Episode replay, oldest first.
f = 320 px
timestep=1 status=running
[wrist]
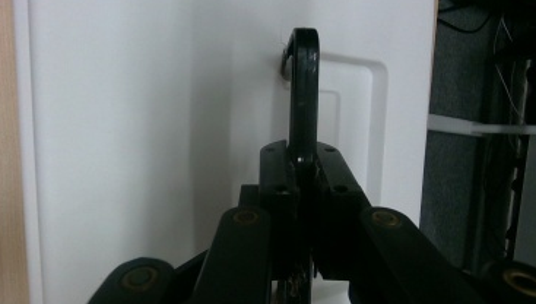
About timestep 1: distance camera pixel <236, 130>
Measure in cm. Close to 17.5 cm.
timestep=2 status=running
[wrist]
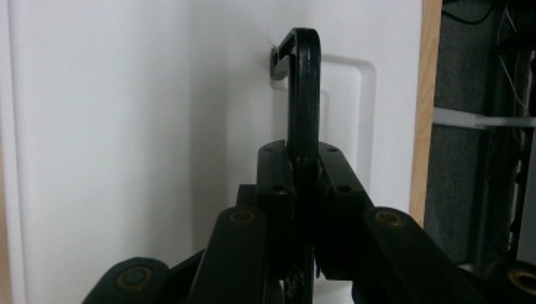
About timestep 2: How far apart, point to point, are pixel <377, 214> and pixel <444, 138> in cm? Looks like 155.1 cm.
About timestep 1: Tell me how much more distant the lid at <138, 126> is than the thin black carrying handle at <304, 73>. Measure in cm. 6.3 cm, approximately.
